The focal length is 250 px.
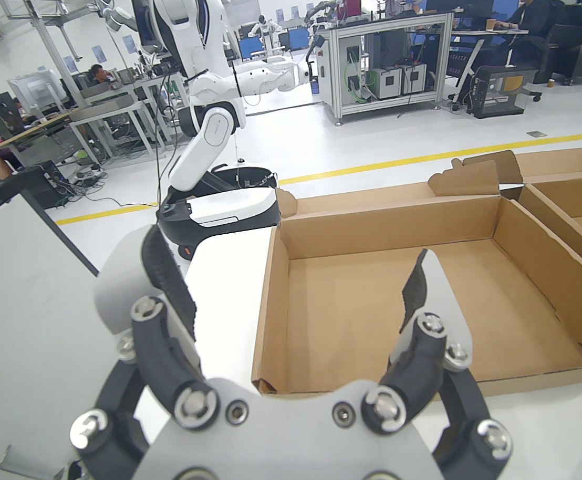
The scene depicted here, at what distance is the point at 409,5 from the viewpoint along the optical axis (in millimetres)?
2435

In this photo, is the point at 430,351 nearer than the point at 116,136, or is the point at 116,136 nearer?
the point at 430,351

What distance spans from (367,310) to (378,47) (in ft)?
11.406

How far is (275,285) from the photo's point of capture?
29.6cm

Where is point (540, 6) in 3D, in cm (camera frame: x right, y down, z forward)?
(238.5, -223.5, 202.9)

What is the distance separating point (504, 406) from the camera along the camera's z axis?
0.207 metres

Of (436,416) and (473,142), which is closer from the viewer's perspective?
(436,416)

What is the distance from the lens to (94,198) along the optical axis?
260.1cm

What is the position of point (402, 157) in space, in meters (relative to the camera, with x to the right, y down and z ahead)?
(0.961, -0.715, 2.150)

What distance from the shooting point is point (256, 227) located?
134.4 cm

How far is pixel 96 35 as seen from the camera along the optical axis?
12.635ft

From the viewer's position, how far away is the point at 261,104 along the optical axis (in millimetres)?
4065

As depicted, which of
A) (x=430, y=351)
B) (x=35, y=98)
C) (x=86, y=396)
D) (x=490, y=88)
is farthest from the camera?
(x=35, y=98)

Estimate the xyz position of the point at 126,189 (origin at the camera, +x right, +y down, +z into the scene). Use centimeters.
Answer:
(-174.2, -53.2, 259.5)

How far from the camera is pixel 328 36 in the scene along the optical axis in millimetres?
2405

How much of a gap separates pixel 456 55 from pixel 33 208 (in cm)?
369.6

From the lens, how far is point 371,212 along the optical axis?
0.354 m

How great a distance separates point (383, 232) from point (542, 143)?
2.686 meters

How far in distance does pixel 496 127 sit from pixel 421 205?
2.823 metres

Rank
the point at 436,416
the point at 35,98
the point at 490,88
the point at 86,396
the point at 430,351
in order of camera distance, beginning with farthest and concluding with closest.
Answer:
the point at 35,98 > the point at 490,88 > the point at 86,396 > the point at 436,416 > the point at 430,351

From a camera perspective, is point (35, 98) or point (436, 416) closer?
point (436, 416)

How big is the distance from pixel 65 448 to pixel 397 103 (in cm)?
353.1

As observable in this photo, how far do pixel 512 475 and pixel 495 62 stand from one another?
3585 millimetres
